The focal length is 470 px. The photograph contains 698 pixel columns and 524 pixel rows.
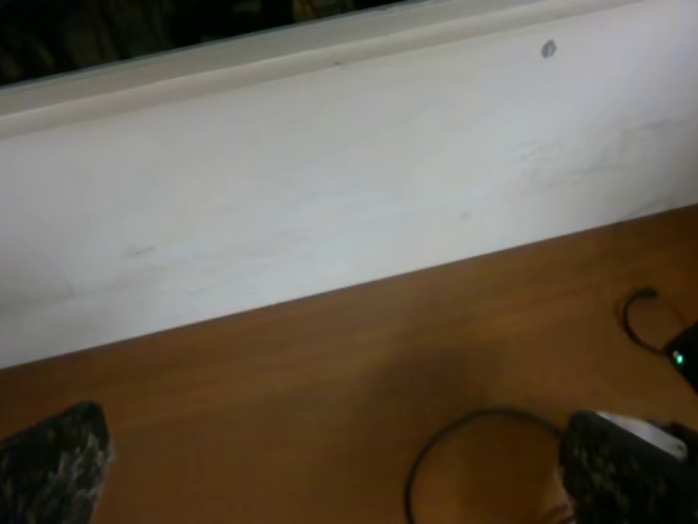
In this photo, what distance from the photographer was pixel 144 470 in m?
0.594

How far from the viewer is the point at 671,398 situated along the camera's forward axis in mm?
591

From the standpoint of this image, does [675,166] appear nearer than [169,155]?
No

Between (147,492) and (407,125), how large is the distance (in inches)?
21.61

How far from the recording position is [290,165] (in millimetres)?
568

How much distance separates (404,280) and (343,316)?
4.57 inches

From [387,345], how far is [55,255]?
1.489ft

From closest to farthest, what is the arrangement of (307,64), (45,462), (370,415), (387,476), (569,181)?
(45,462) → (307,64) → (387,476) → (370,415) → (569,181)

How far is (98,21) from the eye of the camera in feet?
1.562

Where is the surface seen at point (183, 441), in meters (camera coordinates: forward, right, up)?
(0.616, -0.217, -0.236)

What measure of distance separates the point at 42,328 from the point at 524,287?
2.349ft

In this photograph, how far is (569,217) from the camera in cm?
75.2

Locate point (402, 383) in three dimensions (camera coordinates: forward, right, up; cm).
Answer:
(64.0, 7.2, -16.4)

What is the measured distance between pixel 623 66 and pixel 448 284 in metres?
0.367

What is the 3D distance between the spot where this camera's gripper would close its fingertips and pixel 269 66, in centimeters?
46.0

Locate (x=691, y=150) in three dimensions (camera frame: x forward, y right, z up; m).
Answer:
(0.702, 0.510, 0.166)

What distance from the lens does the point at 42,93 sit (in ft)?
1.556

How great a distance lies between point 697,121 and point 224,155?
64.7 centimetres

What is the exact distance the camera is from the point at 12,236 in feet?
1.820

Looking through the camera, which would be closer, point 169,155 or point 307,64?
point 307,64

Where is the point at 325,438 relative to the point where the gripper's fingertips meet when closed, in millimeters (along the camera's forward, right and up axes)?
(505, -29, -191)

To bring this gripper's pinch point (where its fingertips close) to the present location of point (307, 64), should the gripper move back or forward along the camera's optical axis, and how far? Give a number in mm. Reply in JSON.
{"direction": "forward", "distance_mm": 395}

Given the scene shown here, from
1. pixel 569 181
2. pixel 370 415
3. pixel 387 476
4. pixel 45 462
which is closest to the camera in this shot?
pixel 45 462

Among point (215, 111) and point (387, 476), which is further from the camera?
point (387, 476)

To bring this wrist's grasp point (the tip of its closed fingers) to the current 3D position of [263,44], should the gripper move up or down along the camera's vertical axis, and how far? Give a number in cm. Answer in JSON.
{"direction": "up", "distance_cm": 26.1}

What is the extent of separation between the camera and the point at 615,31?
0.531m

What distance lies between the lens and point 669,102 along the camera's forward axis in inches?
24.57
